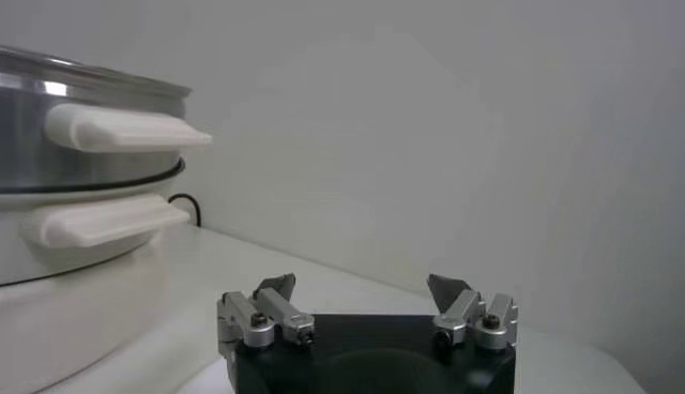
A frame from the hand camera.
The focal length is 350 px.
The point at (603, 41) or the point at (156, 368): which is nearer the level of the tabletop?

point at (156, 368)

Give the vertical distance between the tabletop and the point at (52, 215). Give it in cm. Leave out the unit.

14.1

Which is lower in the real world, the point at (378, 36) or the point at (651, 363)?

point at (651, 363)

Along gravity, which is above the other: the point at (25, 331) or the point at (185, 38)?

point at (185, 38)

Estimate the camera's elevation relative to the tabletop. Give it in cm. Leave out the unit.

22.9

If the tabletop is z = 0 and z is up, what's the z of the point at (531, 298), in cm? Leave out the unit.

4.2

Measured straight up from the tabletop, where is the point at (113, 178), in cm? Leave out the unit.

15.8

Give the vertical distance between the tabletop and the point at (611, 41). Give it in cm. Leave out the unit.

37.5

